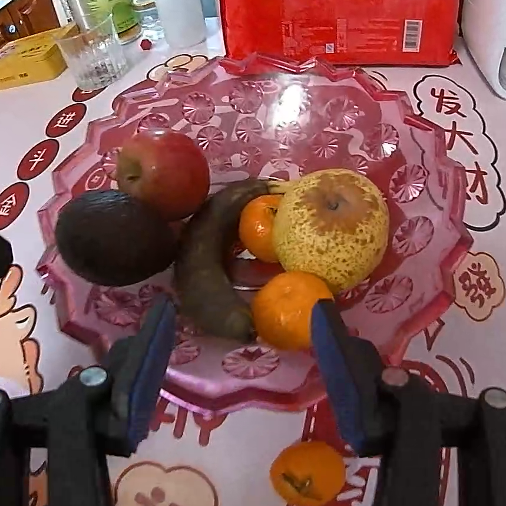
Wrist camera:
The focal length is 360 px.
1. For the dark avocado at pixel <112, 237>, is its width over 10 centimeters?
No
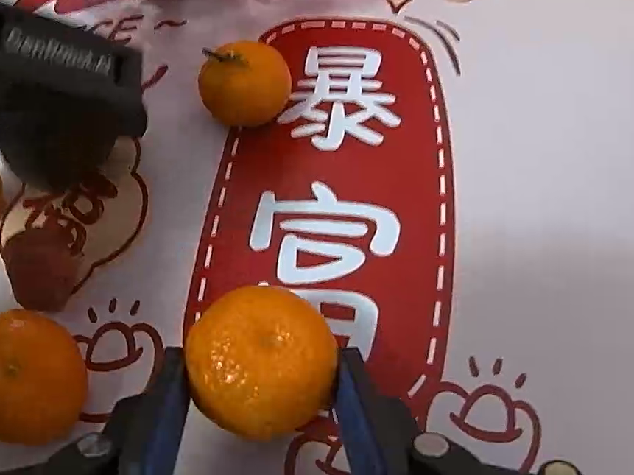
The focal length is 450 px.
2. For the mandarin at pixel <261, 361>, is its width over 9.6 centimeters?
No
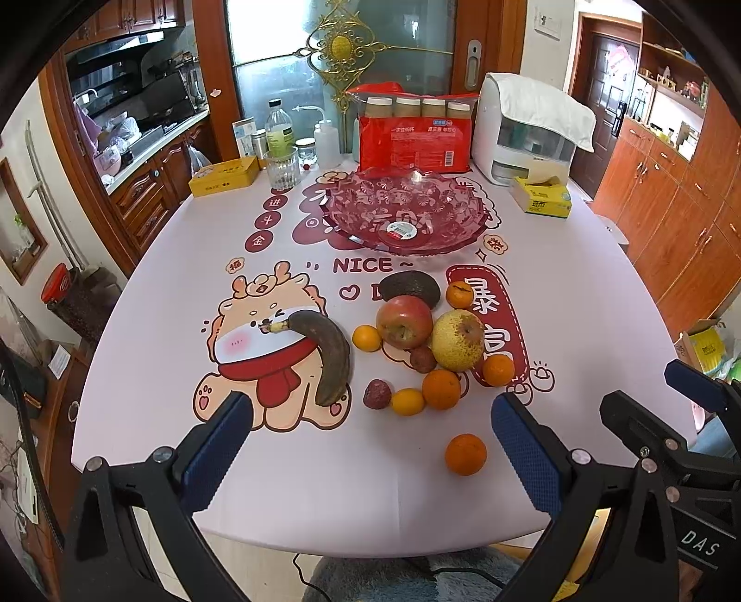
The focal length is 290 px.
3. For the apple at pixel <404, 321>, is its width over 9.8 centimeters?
No
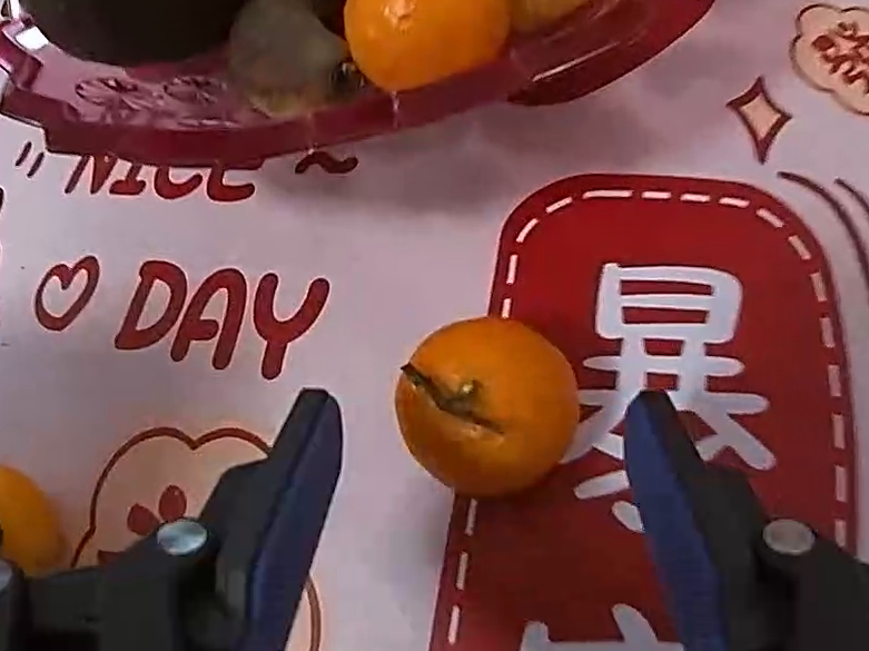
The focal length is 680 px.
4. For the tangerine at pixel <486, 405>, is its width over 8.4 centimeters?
No
